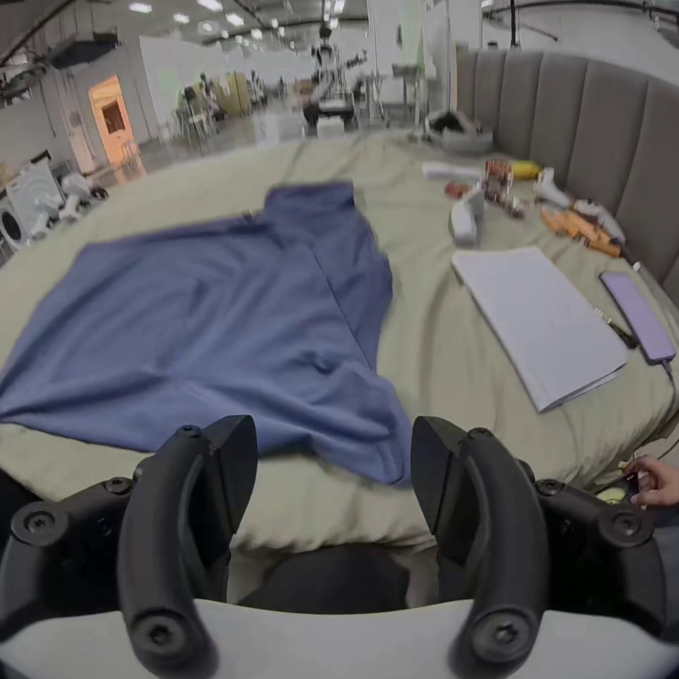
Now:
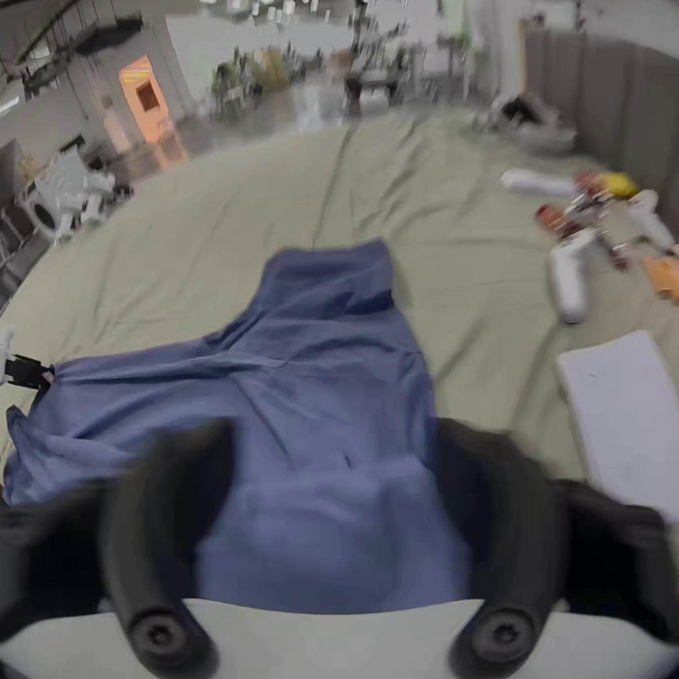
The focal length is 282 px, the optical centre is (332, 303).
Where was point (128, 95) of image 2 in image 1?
[96, 114]
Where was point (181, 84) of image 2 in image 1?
[148, 106]
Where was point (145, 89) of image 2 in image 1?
[112, 110]
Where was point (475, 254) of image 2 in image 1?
[392, 211]
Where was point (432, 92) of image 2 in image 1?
[386, 119]
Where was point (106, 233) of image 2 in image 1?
[83, 227]
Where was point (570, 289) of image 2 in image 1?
[461, 222]
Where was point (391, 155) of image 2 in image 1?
[335, 159]
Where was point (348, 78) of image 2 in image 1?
[308, 105]
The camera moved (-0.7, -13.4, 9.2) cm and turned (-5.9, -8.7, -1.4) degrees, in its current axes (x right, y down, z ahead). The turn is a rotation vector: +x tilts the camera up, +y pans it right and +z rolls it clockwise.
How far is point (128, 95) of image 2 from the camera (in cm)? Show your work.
Match in image 1: (96, 114)
Lens distortion: too large to triangulate
Depth by eye: about 431.4 cm
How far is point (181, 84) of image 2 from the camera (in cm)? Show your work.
Match in image 1: (148, 106)
Lens distortion: too large to triangulate
Depth by eye: about 448.8 cm
